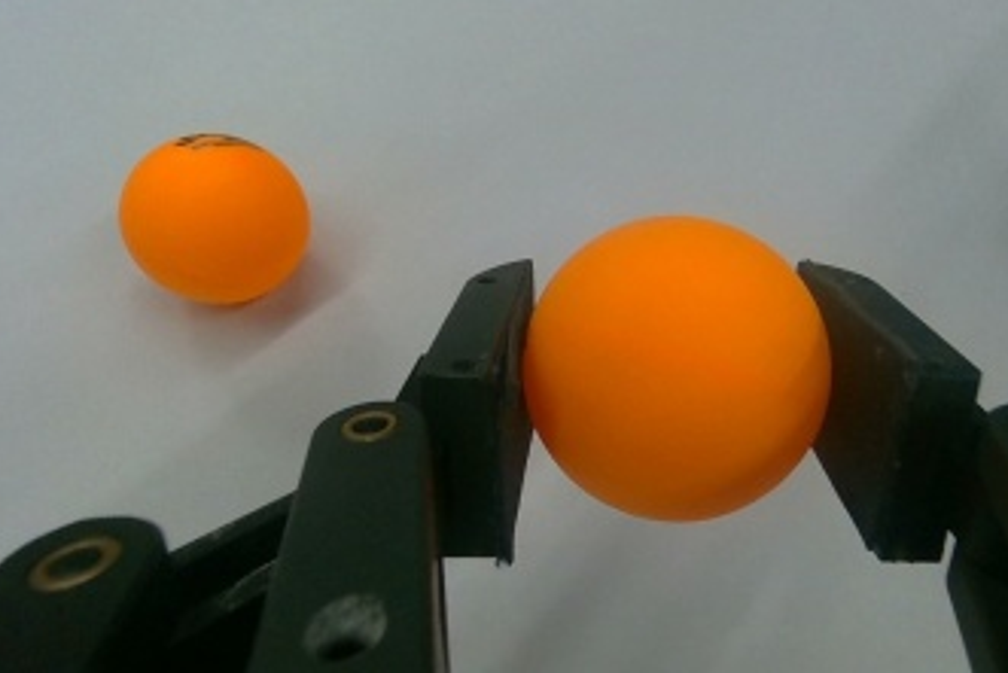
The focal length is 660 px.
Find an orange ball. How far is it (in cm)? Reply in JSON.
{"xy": [674, 342], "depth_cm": 8.0}
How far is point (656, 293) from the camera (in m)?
0.082
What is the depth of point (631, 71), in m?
0.242
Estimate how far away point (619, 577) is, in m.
0.148
